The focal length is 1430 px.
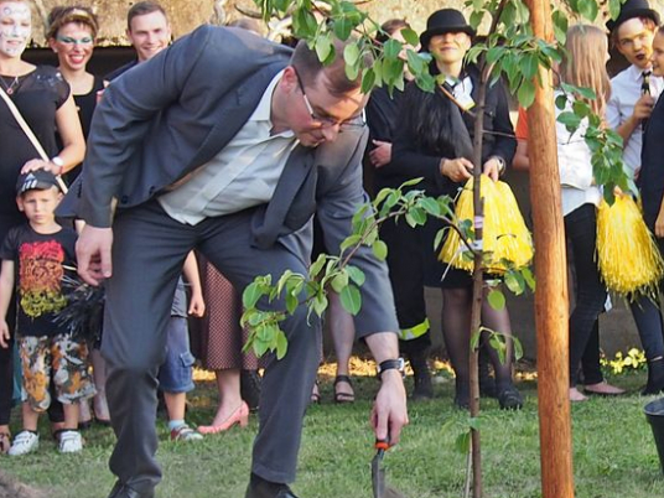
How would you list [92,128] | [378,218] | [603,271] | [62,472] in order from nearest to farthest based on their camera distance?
1. [378,218]
2. [92,128]
3. [62,472]
4. [603,271]

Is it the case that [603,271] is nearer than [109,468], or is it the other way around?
[109,468]

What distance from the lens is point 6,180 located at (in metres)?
7.18

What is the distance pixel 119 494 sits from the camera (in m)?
5.37

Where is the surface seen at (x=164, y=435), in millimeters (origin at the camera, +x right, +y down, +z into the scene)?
(-837, 930, 7157)

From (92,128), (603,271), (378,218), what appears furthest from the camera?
(603,271)

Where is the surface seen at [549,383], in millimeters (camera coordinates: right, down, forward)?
(676, 418, 4440)

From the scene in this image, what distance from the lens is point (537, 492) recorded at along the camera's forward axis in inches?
213

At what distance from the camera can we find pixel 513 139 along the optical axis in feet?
25.6

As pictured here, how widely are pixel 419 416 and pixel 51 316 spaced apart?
74.2 inches

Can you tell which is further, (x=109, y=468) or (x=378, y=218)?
(x=109, y=468)

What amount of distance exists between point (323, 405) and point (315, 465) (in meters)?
1.74

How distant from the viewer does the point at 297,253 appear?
527 cm

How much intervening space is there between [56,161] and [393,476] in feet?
8.39

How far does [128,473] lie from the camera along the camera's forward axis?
17.6 feet

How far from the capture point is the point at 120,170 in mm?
5051

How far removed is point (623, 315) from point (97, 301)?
3.74 meters

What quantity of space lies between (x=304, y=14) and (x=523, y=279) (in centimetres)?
111

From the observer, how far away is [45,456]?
682cm

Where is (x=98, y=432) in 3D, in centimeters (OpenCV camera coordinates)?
(-120, 95, 739)

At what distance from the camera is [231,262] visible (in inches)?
206

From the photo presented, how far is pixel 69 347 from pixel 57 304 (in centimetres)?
23

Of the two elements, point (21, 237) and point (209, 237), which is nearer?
point (209, 237)
